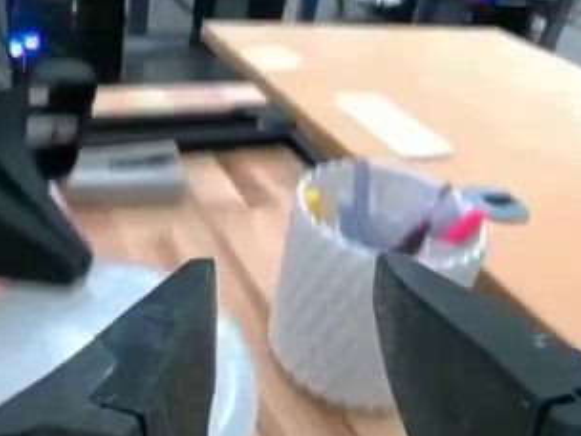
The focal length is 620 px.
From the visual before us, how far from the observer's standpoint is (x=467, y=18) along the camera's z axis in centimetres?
289.6

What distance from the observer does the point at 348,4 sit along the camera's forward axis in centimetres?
389.7

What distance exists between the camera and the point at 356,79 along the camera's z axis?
98.7 cm

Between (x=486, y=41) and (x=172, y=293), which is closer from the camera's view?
(x=172, y=293)

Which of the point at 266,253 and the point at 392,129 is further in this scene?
the point at 392,129

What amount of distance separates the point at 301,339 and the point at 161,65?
261.9cm

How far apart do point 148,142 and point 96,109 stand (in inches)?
4.65

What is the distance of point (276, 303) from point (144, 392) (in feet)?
1.19

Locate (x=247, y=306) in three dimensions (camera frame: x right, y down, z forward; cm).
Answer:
(-3.4, 6.7, 47.4)

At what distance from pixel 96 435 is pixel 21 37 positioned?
8.143 feet

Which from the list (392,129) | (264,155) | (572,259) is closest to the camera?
(572,259)

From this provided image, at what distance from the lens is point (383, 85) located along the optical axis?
981 mm

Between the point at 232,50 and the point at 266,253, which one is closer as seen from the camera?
the point at 266,253

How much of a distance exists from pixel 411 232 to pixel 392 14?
3691mm

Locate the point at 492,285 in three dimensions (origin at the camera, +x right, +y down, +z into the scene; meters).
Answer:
(0.179, 0.060, 0.576)

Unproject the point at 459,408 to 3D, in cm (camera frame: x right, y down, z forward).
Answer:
(2.0, 2.2, 7.6)

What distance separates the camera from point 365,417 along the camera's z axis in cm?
40.7

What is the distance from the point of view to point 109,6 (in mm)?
2358

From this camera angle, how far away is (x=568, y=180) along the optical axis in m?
0.79

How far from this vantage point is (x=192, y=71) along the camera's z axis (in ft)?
9.24

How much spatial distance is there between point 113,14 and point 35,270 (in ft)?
7.98

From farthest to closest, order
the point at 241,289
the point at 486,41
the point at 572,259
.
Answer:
1. the point at 486,41
2. the point at 572,259
3. the point at 241,289

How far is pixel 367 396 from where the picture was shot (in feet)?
1.30
